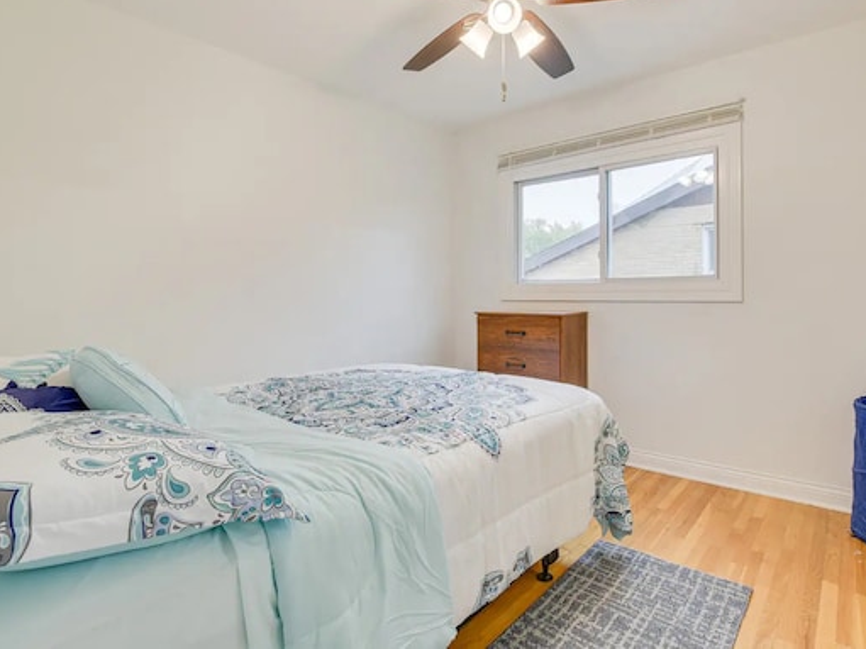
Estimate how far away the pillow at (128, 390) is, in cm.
126.8
